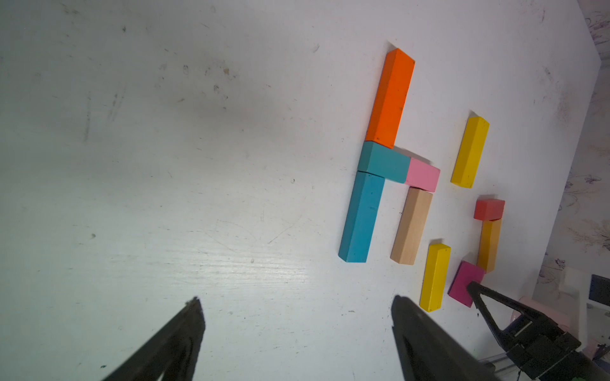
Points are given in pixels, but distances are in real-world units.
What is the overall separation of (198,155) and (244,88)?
0.060m

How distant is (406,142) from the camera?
0.828ft

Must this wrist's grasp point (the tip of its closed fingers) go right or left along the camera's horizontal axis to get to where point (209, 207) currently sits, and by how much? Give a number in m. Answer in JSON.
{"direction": "left", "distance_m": 0.072}

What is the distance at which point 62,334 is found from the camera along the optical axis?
141 mm

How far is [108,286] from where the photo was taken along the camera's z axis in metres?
0.148

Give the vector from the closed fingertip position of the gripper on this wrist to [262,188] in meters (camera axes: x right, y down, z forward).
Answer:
(-0.034, -0.050, 0.089)

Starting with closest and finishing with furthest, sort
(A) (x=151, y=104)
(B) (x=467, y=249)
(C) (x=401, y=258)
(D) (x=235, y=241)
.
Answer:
(A) (x=151, y=104) → (D) (x=235, y=241) → (C) (x=401, y=258) → (B) (x=467, y=249)

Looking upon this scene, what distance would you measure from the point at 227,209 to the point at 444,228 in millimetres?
306

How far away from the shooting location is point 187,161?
0.157 meters

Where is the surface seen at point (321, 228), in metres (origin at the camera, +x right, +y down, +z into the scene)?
(0.020, 0.039, 0.217)

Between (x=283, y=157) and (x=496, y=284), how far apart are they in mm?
517

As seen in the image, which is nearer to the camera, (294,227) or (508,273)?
(294,227)

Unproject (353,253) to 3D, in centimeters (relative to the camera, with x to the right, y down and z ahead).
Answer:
(5.5, 6.6, 22.6)

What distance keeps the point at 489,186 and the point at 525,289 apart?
0.348 m

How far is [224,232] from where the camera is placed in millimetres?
176

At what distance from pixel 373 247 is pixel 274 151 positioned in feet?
0.531

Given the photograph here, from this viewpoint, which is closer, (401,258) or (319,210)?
(319,210)

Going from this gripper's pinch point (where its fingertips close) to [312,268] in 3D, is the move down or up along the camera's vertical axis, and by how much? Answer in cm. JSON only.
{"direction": "down", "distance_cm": 2.7}

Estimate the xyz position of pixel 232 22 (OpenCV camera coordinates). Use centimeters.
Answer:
(-5.1, -11.3, 15.6)

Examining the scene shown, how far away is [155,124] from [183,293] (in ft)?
0.400

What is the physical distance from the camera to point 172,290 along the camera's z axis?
166 mm

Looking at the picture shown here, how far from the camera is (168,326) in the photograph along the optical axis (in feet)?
0.250

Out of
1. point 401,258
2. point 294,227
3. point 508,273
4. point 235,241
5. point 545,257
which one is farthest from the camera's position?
point 545,257

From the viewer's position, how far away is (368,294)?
262 mm

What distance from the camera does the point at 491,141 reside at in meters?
0.339

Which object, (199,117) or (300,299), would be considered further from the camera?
(300,299)

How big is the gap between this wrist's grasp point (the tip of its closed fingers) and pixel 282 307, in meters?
0.132
